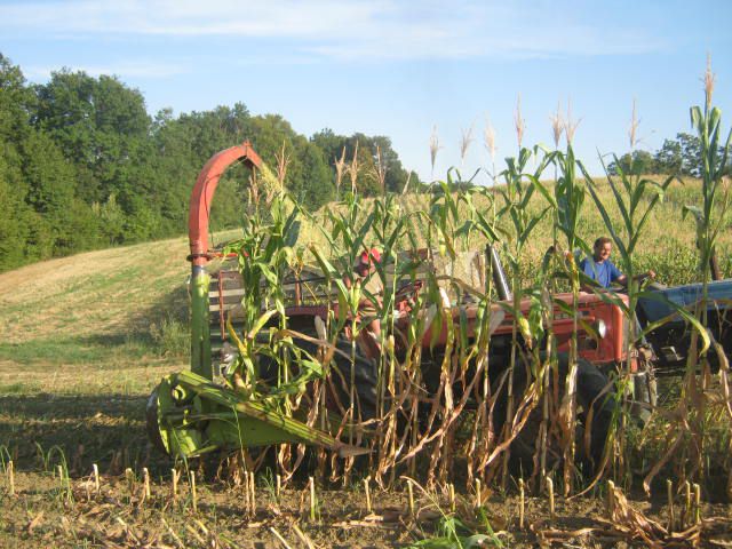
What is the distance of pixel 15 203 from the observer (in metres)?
38.3

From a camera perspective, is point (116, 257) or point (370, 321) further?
point (116, 257)

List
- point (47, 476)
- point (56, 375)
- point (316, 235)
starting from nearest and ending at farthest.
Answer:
point (47, 476), point (56, 375), point (316, 235)

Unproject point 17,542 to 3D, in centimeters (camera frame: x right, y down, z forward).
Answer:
(-179, 138, 388)

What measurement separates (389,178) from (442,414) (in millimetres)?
1962

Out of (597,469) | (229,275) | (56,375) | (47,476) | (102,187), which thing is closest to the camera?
(597,469)

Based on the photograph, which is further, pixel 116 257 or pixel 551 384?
pixel 116 257

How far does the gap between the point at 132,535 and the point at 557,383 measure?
242cm

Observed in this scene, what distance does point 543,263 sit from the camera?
4.32 meters

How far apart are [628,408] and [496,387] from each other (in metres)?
0.79

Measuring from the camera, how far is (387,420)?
4.65 meters

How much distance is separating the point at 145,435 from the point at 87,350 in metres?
10.6

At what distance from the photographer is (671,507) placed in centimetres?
364

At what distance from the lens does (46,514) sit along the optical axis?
14.2ft

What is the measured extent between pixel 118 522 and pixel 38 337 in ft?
53.3

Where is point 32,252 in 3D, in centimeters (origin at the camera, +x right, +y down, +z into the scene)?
(-1728, -116, 3909)

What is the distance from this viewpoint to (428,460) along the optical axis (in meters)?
4.94

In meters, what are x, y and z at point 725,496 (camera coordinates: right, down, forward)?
(1.95, 1.20, 4.08)

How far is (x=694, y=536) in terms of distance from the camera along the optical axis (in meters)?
3.48

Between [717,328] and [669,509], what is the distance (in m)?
3.24

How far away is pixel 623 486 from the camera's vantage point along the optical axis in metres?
4.23

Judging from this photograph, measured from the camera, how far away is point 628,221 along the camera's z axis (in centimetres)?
392

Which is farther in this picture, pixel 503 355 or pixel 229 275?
pixel 229 275
